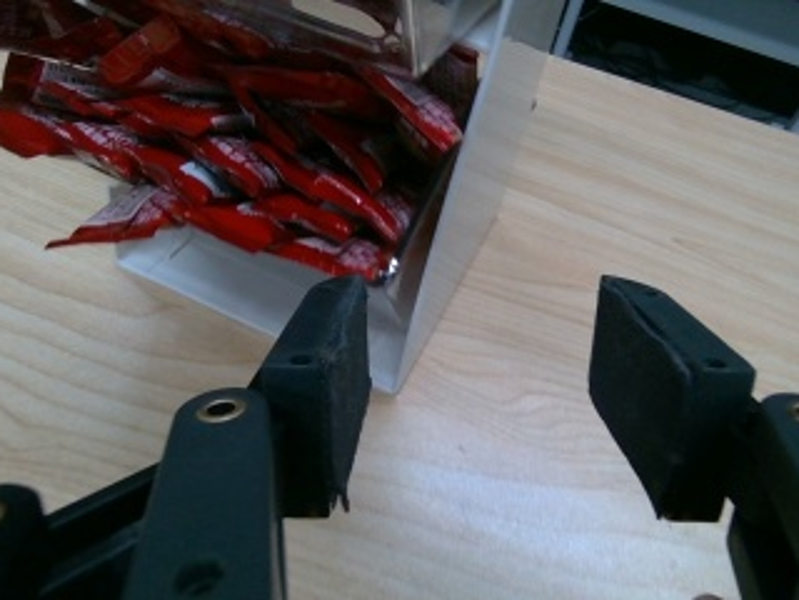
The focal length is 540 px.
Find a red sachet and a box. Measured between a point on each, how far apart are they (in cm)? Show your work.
Red sachet: at (313, 181), depth ≈ 14.2 cm
Box: at (250, 286), depth ≈ 23.5 cm
Difference across the image ≈ 5.4 cm
Depth difference = 23.5 − 14.2 = 9.3 cm
Total distance = √(difference across the image² + depth difference²) = √(5.4² + 9.3²) = 10.8 cm
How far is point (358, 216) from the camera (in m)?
0.146
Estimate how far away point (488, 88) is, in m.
0.143
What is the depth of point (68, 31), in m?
0.150
